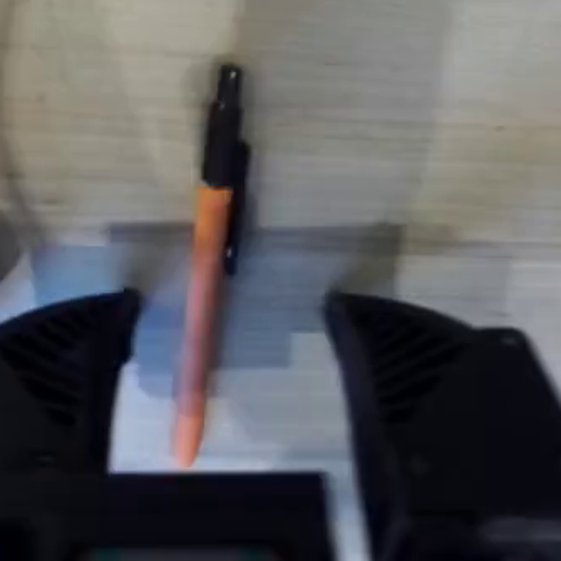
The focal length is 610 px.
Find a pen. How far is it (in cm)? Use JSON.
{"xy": [226, 151], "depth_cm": 18.1}
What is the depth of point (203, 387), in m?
0.218
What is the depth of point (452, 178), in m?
0.193
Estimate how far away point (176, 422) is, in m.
0.223
